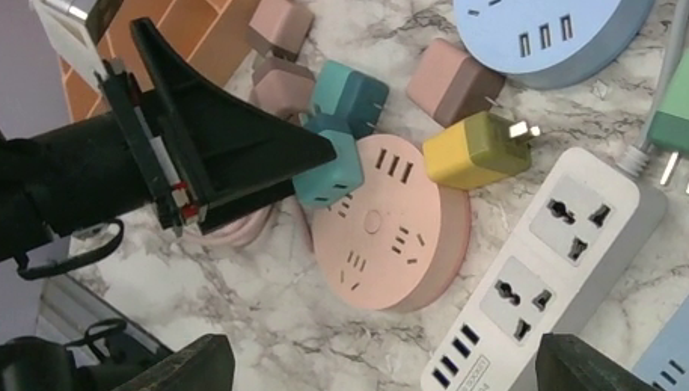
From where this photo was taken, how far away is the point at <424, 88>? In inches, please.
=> 15.3
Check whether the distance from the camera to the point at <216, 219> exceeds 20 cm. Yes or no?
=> Yes.
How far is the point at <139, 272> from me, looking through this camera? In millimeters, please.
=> 669
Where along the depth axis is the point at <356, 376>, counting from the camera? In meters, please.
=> 0.434
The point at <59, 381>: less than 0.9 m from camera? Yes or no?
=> Yes.
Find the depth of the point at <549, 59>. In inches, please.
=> 12.8
